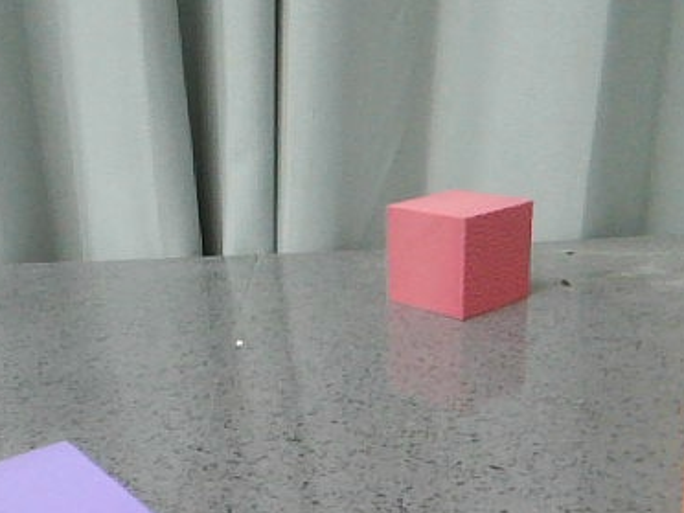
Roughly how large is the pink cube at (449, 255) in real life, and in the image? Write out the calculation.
Physical size ≈ 8.4 cm
Endpoints: (388, 255), (530, 255)
Size in pixels = 530 - 388 = 142 px
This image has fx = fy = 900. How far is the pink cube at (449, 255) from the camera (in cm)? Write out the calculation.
Depth = focal length × physical size / size in pixels = 900 × 8.4 / 142 = 53.2 cm
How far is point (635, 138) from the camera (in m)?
0.681
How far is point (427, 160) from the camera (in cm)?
70.9
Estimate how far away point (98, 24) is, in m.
0.649
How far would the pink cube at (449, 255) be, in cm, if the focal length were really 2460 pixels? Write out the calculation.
Depth = focal length × physical size / size in pixels = 2460 × 8.4 / 142 = 145.5 cm
